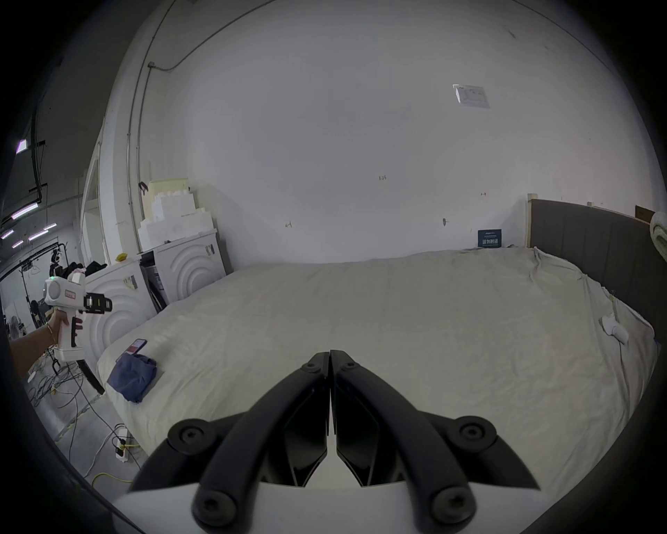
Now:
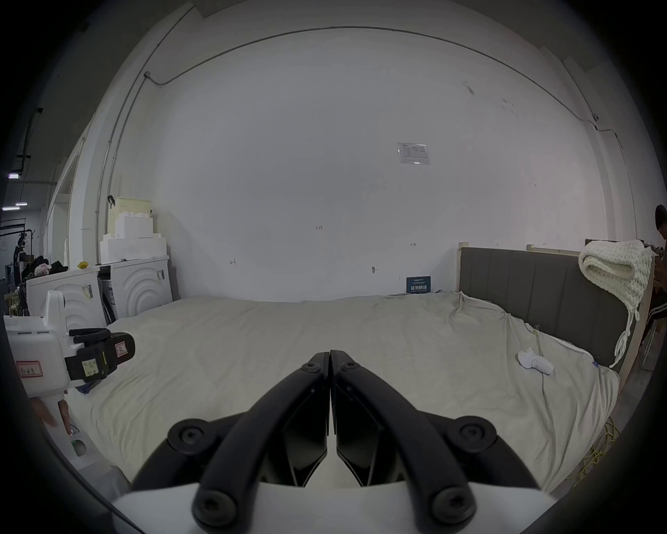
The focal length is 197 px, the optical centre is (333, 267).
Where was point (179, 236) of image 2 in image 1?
[224, 207]
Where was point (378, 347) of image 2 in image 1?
[475, 308]
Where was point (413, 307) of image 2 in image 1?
[492, 263]
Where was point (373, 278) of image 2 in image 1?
[444, 231]
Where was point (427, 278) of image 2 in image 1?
[498, 232]
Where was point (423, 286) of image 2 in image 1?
[494, 240]
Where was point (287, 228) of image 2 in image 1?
[346, 182]
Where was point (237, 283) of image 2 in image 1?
[295, 247]
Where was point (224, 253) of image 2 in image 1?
[277, 217]
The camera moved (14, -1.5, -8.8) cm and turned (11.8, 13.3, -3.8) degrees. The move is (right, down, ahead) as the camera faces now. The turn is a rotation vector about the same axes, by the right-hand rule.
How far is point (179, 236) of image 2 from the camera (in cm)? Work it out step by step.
In image 1: (224, 207)
Lens distortion: too large to triangulate
Estimated depth: about 130.1 cm
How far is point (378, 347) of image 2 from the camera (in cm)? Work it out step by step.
In image 1: (475, 308)
Lens distortion: too large to triangulate
Estimated depth: about 60.2 cm
